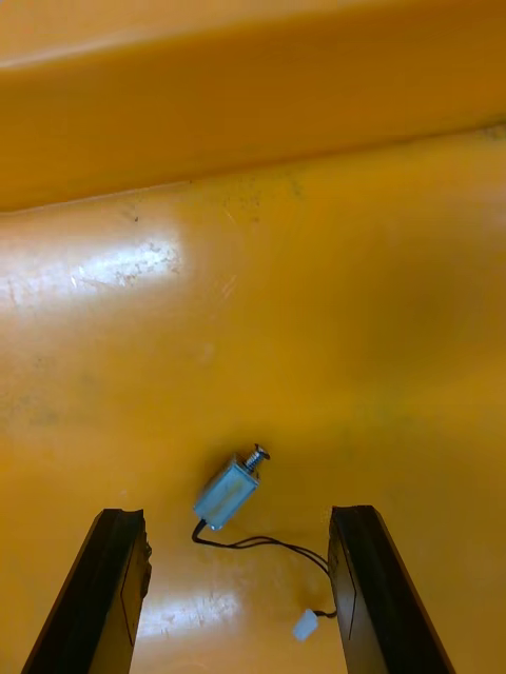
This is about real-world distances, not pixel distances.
The Euclidean distance from the spot at pixel x=240, y=234 to the spot at pixel x=215, y=594 measures 0.124 m.
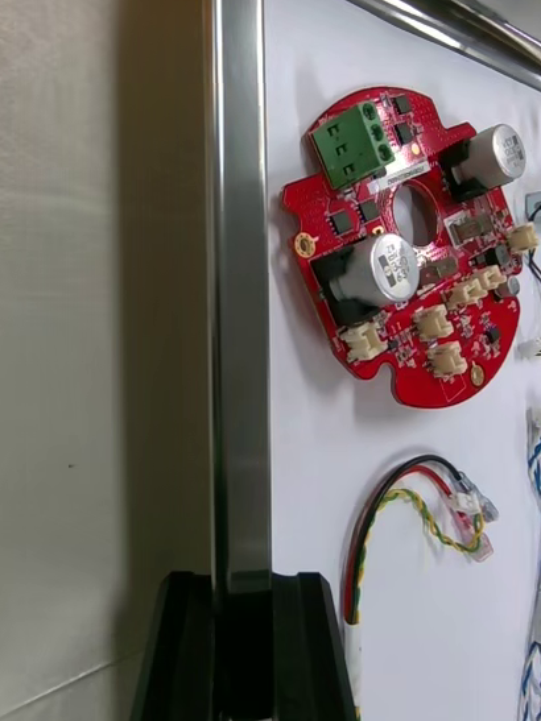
The Euclidean distance from the spot at pixel x=144, y=601 to the spot at pixel x=75, y=639 measures 0.016 m.
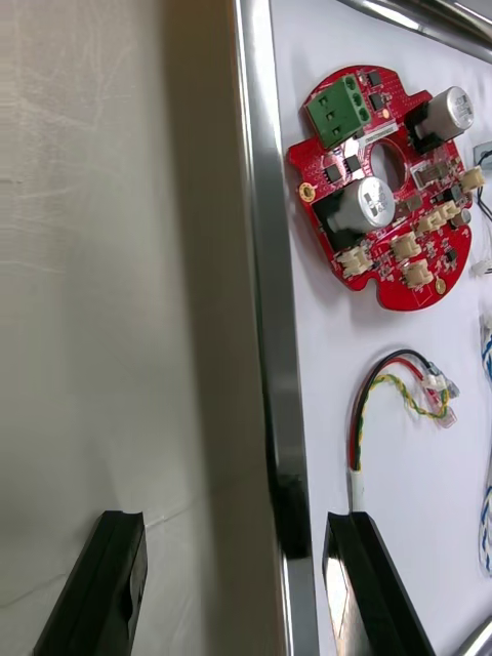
The Euclidean distance from the spot at pixel x=286, y=80 to the spot at pixel x=409, y=120 measures 0.059 m.
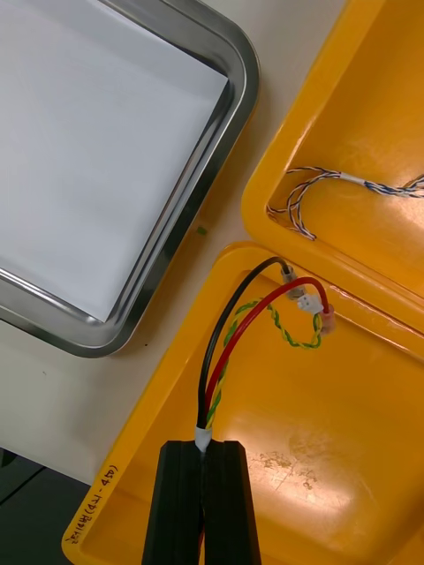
The Euclidean distance from the spot at pixel x=28, y=286 to the spot at pixel x=117, y=154 measures 0.132 m.
